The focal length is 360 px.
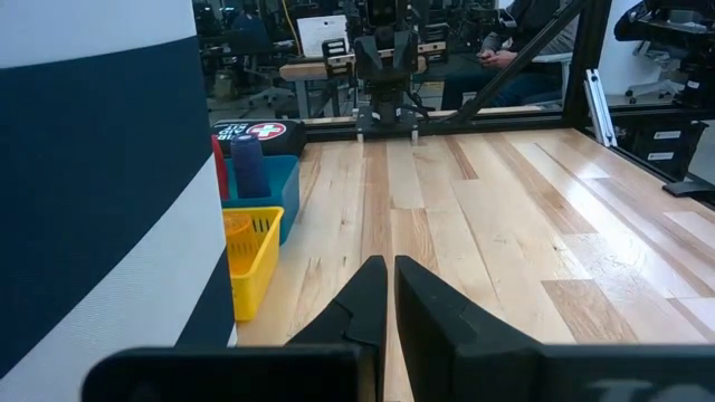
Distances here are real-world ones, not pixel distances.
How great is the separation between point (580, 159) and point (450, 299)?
60.0 cm

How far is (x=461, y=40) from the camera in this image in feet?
6.54

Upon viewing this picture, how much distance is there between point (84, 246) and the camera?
119 mm

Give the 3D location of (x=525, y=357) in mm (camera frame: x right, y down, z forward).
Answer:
(17, 16, 38)

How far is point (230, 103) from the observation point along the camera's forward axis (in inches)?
166.59

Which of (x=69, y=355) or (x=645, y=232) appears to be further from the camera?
(x=645, y=232)

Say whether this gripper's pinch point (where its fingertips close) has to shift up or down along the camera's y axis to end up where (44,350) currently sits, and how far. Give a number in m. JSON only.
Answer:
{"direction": "down", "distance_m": 0.023}

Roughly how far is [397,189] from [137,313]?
40.1cm

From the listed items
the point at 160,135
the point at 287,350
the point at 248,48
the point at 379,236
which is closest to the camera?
the point at 287,350

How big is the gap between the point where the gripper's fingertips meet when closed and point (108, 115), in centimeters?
11.1

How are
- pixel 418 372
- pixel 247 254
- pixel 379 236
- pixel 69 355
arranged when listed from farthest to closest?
1. pixel 379 236
2. pixel 247 254
3. pixel 69 355
4. pixel 418 372

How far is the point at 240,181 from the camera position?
1.426ft

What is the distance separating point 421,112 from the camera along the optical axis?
2.390ft

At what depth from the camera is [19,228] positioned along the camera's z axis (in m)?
0.09

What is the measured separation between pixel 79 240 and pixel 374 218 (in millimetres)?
352

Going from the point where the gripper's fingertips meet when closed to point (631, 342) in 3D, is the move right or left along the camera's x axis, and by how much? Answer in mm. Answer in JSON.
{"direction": "right", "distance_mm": 191}

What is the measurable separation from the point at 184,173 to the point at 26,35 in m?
0.10

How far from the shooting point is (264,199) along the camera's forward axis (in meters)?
0.37

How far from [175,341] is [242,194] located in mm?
265

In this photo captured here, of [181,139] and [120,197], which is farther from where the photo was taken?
[181,139]

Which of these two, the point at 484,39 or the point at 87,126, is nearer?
the point at 87,126

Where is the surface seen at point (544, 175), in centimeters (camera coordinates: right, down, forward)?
(26.8, -4.2, 52.3)

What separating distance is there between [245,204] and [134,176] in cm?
22.7

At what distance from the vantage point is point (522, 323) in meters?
0.29

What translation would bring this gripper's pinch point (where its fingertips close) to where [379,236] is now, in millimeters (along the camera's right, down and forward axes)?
(12, 17, 307)

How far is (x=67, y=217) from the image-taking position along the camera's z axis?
11.1 cm

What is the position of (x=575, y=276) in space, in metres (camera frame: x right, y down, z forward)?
(0.199, 0.066, 0.330)
